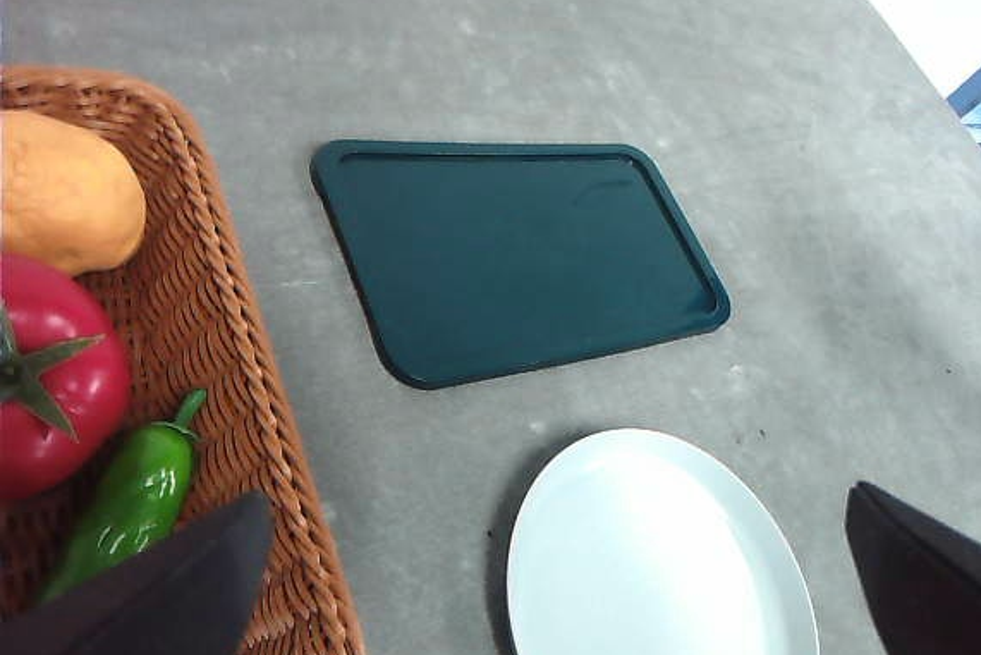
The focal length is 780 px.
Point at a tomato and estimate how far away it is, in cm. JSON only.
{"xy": [81, 372], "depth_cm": 26.5}
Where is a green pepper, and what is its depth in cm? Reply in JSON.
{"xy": [131, 513], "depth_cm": 27.7}
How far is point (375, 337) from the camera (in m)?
0.410
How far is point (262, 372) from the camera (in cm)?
30.5
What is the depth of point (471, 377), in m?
0.422
